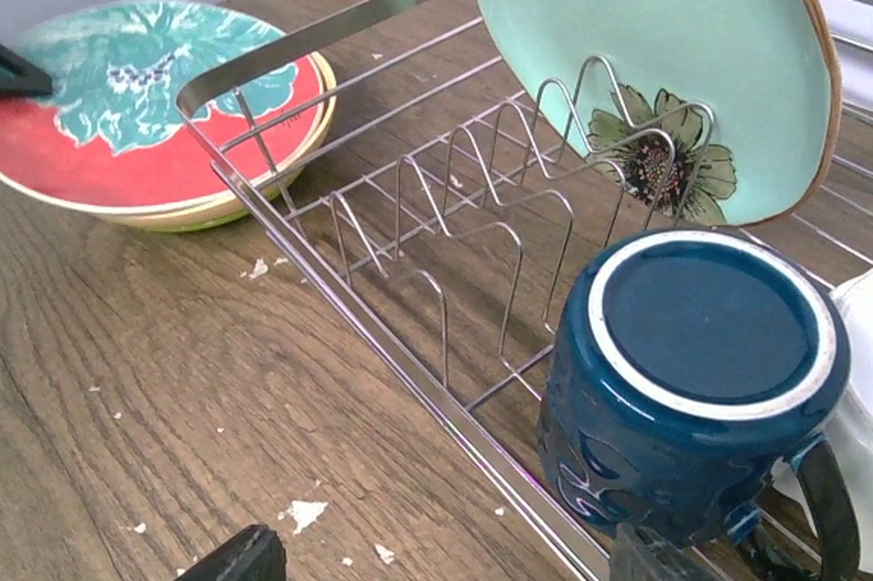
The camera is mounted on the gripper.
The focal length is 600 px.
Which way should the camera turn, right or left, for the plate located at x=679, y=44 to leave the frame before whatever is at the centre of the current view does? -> left
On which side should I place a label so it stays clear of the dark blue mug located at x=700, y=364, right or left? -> left
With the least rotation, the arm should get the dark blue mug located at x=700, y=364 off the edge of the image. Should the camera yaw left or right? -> left
